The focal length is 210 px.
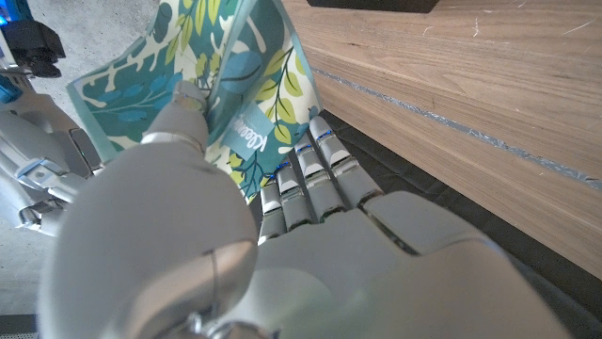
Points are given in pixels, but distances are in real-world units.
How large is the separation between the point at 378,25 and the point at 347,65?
0.165 meters

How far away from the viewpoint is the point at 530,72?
20.9 centimetres

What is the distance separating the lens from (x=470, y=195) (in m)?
0.496

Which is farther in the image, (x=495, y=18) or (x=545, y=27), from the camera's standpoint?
(x=495, y=18)

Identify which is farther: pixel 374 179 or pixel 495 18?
pixel 374 179

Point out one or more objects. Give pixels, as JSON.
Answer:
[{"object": "printed box", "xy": [250, 76]}]

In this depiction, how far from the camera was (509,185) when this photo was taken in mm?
361

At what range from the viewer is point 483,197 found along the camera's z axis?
457 millimetres

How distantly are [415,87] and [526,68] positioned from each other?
0.511 feet

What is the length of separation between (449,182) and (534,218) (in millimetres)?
165

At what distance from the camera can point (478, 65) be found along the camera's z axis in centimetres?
24.4

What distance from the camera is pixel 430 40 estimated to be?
267 millimetres

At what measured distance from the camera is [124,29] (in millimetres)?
685

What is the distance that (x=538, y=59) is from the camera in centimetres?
19.6

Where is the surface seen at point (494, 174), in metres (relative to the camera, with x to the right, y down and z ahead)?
(0.350, 0.000, 0.373)

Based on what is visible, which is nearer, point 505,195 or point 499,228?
point 505,195

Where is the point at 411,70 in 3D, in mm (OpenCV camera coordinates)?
(182, -152, 333)

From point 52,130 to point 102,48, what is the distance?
679 millimetres
